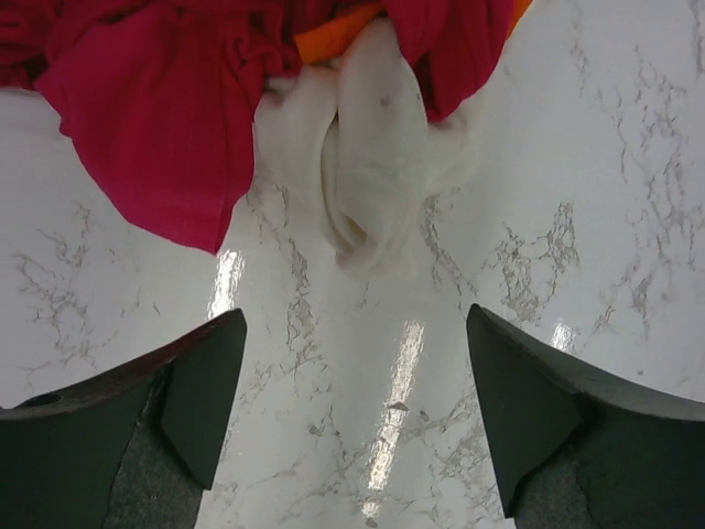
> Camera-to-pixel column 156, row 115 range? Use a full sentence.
The distance between the lens and pixel column 156, row 115 is 157 mm.
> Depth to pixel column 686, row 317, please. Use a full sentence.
The distance between the camera and pixel column 686, row 317 comes out to 338 mm.
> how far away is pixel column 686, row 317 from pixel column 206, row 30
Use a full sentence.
The segment joining pixel column 206, row 30 and pixel column 686, row 317 has a length of 386 mm.
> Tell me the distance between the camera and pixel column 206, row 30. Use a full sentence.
The camera is separated from pixel column 206, row 30 by 153 mm.
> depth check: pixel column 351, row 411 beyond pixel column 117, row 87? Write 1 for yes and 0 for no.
1
